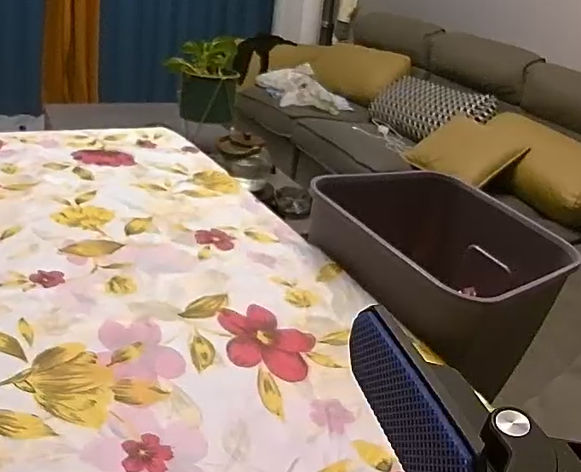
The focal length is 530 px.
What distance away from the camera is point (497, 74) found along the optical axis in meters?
2.254

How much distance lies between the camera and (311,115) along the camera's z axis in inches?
95.84

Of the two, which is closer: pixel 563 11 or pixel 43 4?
pixel 563 11

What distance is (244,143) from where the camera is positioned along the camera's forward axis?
4.050 ft

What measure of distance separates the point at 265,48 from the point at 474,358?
2927 mm

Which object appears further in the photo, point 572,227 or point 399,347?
point 572,227

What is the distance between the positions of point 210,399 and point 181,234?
0.200 metres

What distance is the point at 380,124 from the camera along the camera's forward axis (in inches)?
99.16

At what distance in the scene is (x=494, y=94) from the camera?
2293 millimetres

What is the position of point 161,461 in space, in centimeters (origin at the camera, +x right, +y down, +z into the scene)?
(-5.9, 11.8, 24.6)

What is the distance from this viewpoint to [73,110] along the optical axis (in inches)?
77.39

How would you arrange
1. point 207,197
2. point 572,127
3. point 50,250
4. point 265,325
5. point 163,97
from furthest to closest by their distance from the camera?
point 163,97
point 572,127
point 207,197
point 50,250
point 265,325

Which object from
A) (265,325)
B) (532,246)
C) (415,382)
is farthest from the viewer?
(532,246)

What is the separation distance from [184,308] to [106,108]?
189.2cm

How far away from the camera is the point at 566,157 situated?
5.814 feet

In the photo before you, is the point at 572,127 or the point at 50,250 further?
the point at 572,127

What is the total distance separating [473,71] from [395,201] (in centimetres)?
209.9

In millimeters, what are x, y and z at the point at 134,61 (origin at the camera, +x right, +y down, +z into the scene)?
(-1007, -1155, 3187)

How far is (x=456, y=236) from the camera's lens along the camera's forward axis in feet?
1.873

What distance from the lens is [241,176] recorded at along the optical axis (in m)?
1.253

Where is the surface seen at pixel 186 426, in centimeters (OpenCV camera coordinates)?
(-5.2, 10.6, 27.0)

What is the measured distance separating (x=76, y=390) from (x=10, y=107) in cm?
320.3

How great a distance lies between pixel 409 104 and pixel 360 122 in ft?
0.854
